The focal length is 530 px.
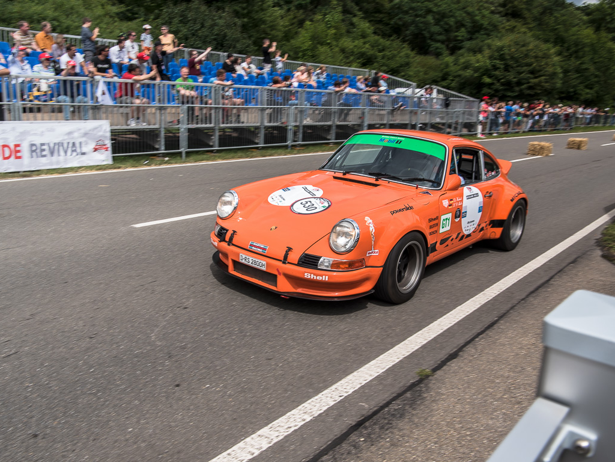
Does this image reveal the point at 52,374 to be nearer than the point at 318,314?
Yes

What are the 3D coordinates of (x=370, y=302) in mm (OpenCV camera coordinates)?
(585, 658, 4908)

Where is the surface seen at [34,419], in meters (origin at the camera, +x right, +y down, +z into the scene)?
(-1.50, 1.04, 2.93)

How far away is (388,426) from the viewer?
307 cm

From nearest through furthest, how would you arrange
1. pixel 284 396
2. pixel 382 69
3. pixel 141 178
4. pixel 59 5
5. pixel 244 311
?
1. pixel 284 396
2. pixel 244 311
3. pixel 141 178
4. pixel 59 5
5. pixel 382 69

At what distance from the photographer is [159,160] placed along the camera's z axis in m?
12.0

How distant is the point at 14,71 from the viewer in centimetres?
1239

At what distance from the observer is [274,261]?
4.44 m

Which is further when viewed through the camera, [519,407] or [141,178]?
[141,178]

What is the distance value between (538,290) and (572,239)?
2646 mm

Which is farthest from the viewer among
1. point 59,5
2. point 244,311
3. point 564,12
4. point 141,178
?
point 564,12

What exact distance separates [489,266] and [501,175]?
4.22 feet

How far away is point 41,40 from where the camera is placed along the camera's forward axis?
13.5 meters

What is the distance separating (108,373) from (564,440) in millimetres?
2899

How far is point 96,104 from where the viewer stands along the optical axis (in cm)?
1095

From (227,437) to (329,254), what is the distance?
1.87 metres

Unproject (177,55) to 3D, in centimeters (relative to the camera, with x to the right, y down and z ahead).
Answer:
(-503, -677, 2056)

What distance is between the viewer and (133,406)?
310 cm

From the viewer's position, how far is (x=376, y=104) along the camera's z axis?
61.4 feet

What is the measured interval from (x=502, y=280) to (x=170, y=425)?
160 inches

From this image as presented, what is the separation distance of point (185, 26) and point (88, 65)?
14.2m

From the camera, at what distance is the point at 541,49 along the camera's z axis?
40.4m
